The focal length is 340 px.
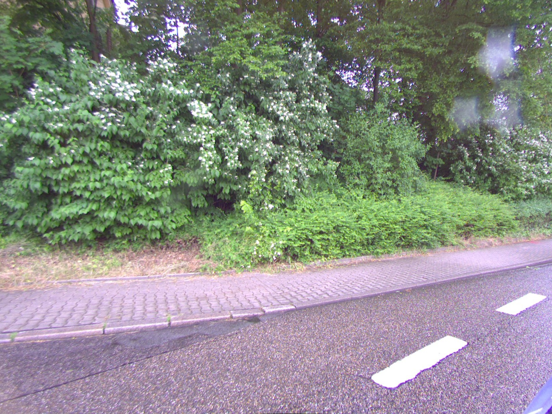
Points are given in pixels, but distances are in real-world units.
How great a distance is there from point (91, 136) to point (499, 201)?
38.3 feet

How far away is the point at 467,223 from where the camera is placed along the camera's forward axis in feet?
34.4

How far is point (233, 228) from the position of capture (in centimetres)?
697

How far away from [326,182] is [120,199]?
196 inches

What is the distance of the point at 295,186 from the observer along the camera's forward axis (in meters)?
7.64

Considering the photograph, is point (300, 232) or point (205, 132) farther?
point (300, 232)

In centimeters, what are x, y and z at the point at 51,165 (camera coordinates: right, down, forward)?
(-377, -68, 594)

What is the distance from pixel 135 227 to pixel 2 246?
224 cm

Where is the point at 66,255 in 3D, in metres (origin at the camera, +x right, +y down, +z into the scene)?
(-3.82, 0.85, 6.45)

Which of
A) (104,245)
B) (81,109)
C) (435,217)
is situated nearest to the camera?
(81,109)

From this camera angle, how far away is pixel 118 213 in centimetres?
640

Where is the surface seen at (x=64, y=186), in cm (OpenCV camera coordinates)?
(-362, -35, 604)

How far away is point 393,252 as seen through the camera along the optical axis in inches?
327

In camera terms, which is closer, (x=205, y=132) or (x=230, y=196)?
(x=205, y=132)

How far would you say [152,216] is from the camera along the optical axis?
6593mm

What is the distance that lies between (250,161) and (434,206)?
16.7ft

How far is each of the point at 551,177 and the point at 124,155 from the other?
15263mm

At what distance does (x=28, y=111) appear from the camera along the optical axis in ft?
18.0

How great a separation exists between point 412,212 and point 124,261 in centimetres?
654

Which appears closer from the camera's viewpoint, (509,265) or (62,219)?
(62,219)

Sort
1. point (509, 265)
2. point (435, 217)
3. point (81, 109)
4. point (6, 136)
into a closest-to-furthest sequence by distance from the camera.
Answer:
1. point (6, 136)
2. point (81, 109)
3. point (509, 265)
4. point (435, 217)

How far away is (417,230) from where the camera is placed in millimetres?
8636

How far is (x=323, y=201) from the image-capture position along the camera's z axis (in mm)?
7662
